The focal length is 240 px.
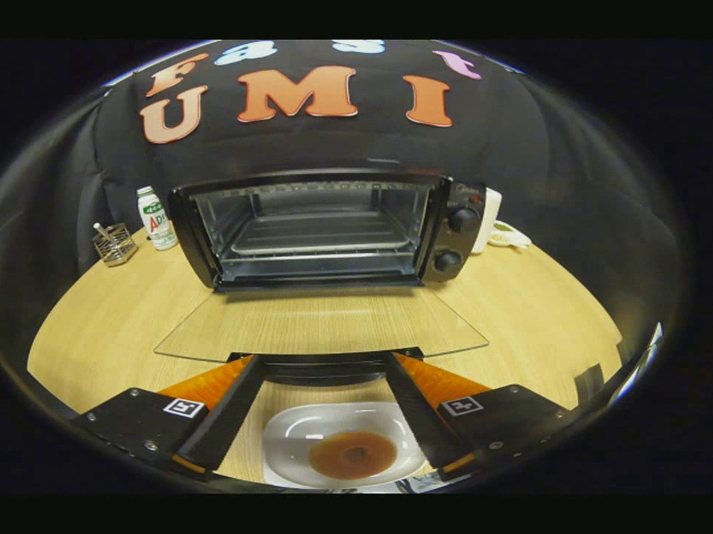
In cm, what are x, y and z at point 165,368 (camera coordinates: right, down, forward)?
(-22.6, 14.2, 20.0)

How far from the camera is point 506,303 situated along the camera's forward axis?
1.102ft

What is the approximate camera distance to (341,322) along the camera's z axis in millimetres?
294

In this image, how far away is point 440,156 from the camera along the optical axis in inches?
28.09

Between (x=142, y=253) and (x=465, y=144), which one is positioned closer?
(x=142, y=253)

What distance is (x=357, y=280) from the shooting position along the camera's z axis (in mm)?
324

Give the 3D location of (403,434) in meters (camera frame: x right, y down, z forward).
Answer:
(0.048, 0.165, 0.160)

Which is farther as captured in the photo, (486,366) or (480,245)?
(480,245)

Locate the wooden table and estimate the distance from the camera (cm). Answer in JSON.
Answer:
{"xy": [527, 303], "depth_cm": 33.5}

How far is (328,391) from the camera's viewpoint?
213 mm

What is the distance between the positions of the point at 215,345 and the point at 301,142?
2.238 feet

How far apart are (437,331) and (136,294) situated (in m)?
0.510

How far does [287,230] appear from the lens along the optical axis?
1.367ft

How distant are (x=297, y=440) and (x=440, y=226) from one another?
0.298 meters

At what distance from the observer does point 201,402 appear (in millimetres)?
75

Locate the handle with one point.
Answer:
[324, 369]

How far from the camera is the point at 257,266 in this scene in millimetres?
324

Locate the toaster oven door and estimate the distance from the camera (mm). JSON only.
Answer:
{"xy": [320, 321], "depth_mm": 294}

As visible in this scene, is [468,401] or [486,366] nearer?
[468,401]

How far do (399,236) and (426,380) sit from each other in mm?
281
